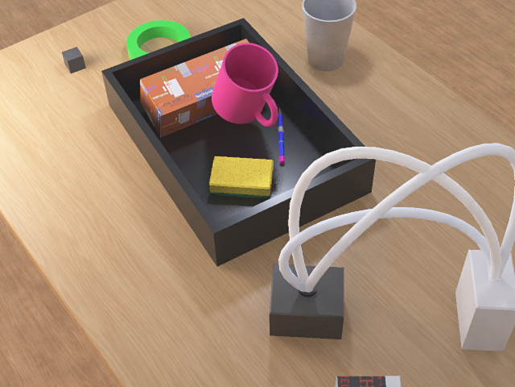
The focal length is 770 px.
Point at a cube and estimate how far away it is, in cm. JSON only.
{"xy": [73, 60], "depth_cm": 131.8}
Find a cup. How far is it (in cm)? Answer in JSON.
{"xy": [326, 33], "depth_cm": 124.9}
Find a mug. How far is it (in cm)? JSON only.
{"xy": [249, 75], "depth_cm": 119.1}
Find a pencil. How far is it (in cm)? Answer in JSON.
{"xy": [281, 138], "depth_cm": 120.5}
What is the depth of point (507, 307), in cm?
89.3
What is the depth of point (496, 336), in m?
0.94
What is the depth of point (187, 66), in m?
1.21
